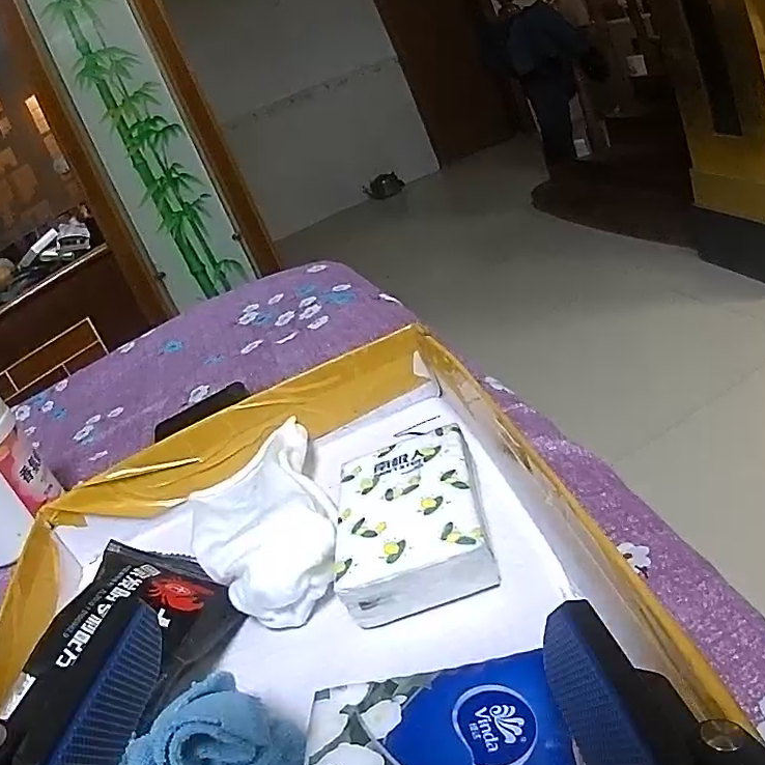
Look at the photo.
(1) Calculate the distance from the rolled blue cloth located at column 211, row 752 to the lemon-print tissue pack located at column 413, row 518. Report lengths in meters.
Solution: roughly 0.105 m
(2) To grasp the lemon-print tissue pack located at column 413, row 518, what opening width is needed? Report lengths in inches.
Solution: 2.1 in, roughly.
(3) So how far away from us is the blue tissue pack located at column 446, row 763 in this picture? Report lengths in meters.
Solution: 0.141 m, roughly.
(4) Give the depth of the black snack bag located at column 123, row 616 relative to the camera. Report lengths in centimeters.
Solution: It's 10.8 cm away.
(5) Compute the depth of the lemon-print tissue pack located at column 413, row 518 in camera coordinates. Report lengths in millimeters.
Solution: Around 223 mm.
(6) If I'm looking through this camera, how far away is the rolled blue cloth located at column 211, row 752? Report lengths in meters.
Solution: It's 0.165 m away.
